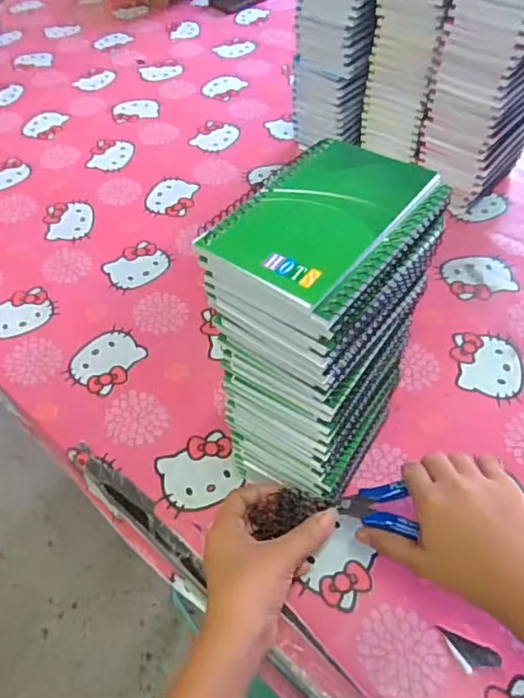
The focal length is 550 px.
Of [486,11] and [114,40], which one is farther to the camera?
[114,40]

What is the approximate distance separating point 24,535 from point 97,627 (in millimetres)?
306

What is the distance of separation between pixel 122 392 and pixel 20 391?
0.112m

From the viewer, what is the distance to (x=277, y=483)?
1.506 ft

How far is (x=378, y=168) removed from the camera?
33.2 cm

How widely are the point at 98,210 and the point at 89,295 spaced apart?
170mm

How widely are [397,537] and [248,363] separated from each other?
17.4 cm

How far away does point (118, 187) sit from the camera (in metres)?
0.814

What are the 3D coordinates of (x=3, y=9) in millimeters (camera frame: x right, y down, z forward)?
(-589, -775, 1248)

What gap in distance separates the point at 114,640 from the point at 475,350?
1.079 meters

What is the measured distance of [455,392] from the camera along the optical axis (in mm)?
564

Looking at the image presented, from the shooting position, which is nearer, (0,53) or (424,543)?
(424,543)

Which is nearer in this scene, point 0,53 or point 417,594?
point 417,594

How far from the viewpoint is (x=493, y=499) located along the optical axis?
37.6cm

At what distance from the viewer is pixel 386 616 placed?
0.443 meters

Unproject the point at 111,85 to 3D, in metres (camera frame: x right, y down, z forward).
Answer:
(-0.279, -0.488, 1.014)

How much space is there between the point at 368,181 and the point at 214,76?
0.807 metres

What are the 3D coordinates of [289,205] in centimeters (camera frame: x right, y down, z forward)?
(1.6, -8.4, 32.1)

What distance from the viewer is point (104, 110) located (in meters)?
0.955

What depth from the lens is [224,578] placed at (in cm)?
38.5

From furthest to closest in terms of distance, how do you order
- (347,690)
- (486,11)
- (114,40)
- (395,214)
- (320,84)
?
1. (114,40)
2. (320,84)
3. (486,11)
4. (347,690)
5. (395,214)

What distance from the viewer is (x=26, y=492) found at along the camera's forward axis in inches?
57.00

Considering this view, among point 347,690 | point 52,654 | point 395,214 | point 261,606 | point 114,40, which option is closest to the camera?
point 395,214
